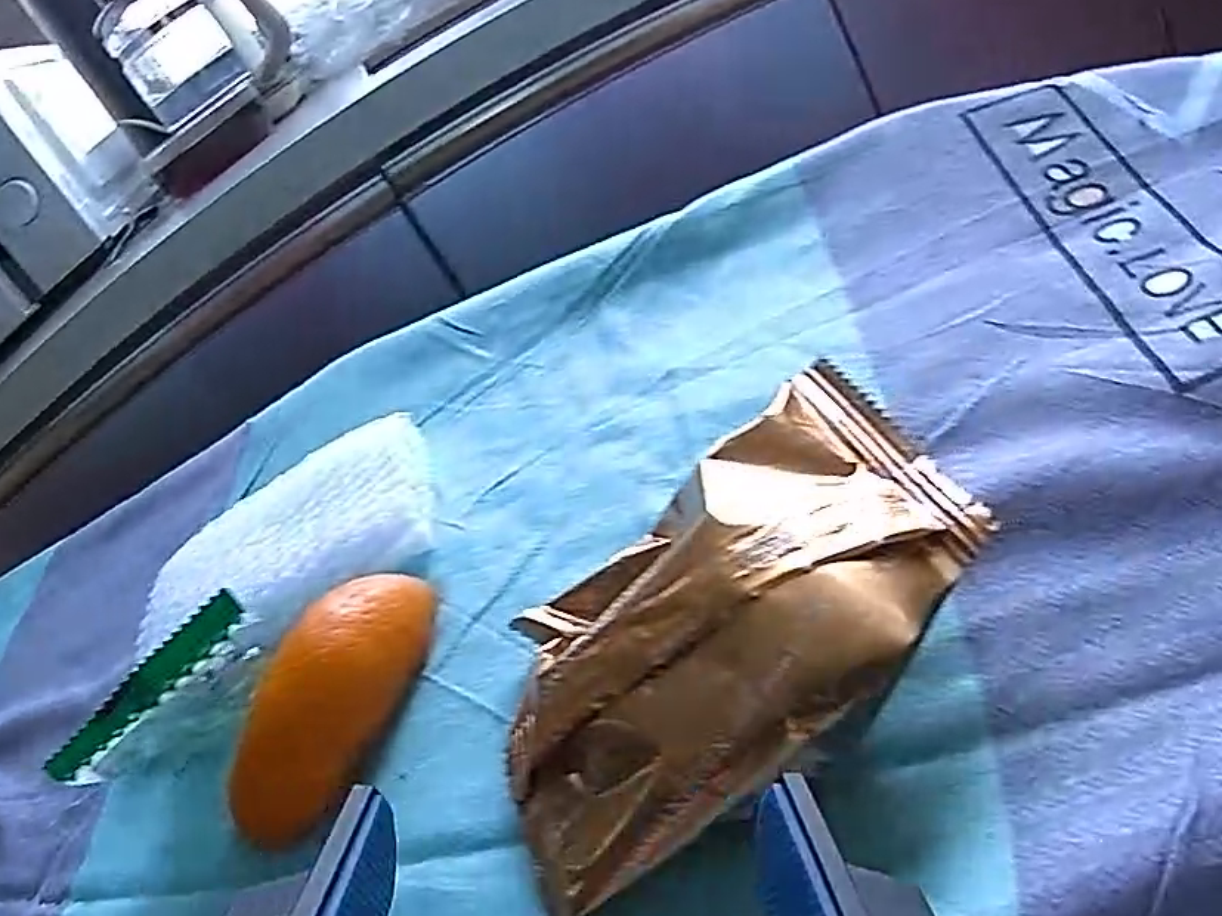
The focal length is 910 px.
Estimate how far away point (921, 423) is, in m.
0.192
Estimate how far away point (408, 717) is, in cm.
21.4
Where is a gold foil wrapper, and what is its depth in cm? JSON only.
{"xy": [789, 576], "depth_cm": 14.6}
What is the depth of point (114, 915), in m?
0.219
